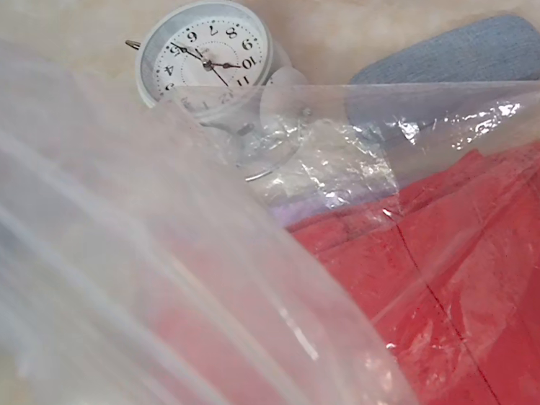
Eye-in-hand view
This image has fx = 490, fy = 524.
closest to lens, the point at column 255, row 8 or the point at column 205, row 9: the point at column 205, row 9
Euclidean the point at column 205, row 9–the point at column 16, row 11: 9.4 inches
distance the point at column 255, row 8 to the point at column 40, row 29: 8.3 inches
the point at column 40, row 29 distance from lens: 20.9 inches
